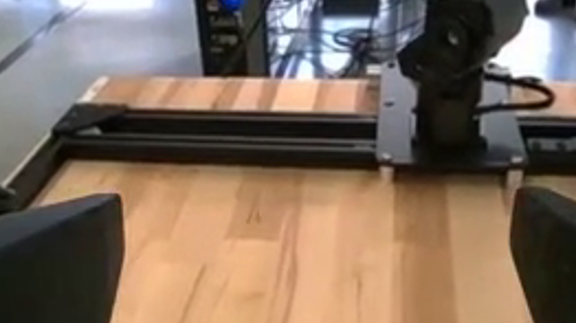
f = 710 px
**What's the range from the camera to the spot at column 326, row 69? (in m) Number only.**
2.421

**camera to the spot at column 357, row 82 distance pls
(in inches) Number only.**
30.9

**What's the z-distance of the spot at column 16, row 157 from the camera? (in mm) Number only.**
2370

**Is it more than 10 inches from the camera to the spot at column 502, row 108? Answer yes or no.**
yes

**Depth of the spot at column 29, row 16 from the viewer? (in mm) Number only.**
3557

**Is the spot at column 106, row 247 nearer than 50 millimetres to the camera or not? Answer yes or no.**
no

